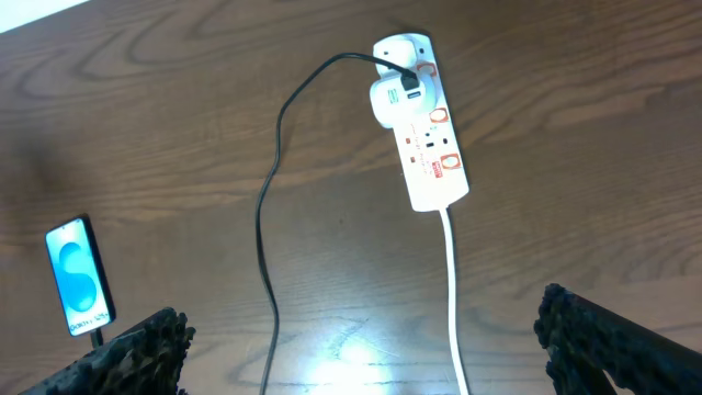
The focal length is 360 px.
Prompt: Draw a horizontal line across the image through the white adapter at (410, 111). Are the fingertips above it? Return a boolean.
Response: false

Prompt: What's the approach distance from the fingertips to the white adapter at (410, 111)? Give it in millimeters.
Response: 306

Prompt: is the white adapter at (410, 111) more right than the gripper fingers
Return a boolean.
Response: true

